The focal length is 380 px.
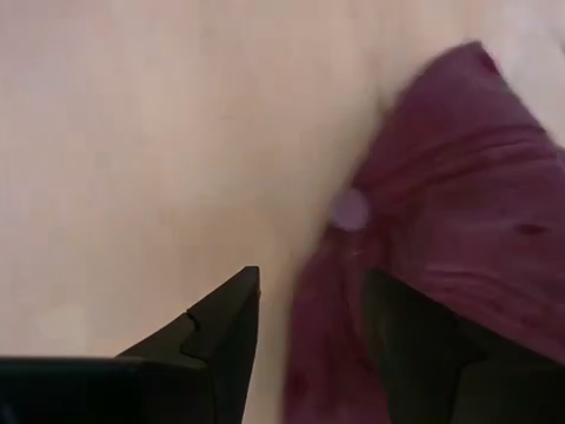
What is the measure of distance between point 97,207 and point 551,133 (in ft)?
0.627

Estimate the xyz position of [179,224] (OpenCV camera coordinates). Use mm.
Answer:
(-41, 5, 151)

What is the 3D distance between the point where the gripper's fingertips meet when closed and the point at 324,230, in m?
0.049

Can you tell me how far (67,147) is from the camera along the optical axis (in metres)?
0.146

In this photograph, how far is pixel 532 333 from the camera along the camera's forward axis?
0.520ft

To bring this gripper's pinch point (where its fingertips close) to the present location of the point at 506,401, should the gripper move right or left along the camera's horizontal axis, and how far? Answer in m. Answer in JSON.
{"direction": "right", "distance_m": 0.020}

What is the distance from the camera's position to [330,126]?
0.155 m

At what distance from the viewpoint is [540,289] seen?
15.7 cm

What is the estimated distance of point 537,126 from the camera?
0.152 m

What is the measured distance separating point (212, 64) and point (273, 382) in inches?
5.15

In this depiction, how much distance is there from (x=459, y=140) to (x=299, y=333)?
0.099 meters

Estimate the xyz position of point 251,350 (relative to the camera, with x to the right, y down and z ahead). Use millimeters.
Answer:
(-7, 32, 87)

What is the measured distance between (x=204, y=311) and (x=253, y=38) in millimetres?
117

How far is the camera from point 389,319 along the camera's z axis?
0.272 ft

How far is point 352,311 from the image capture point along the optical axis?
15.2cm

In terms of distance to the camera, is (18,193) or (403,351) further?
(18,193)

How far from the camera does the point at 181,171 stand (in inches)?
5.91

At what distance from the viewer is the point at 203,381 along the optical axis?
0.051 metres

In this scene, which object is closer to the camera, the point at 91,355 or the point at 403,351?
the point at 403,351

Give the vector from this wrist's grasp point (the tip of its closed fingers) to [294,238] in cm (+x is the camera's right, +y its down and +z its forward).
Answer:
(-0.4, -0.9, 4.5)

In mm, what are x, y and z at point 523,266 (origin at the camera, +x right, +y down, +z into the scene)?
(99, 22, 156)

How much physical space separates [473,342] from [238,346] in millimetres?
41

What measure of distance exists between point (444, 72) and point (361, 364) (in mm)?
121

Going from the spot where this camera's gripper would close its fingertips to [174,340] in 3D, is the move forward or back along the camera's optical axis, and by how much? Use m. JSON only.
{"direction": "back", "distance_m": 0.047}
